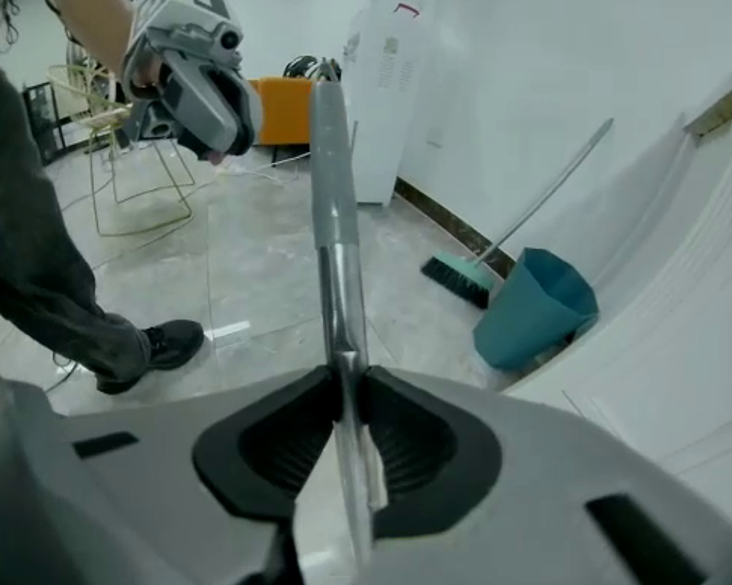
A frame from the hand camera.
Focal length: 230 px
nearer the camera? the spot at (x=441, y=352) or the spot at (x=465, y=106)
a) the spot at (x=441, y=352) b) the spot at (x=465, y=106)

a) the spot at (x=441, y=352)

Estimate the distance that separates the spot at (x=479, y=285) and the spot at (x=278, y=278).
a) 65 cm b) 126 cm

a) 65 cm

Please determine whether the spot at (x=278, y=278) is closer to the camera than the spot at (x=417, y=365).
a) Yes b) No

b) No

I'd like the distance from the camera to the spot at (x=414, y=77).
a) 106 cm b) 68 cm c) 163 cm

b) 68 cm

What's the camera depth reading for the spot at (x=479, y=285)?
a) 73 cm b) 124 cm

a) 73 cm

